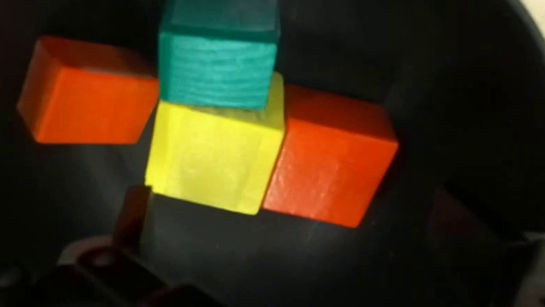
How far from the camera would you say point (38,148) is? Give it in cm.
Looks like 17 cm.

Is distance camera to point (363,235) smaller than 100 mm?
no

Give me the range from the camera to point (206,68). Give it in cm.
Approximately 14 cm.

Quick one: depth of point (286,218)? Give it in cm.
The camera is 21 cm from point (286,218).

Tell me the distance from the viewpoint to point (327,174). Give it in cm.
It's 17 cm away.

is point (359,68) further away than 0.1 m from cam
yes

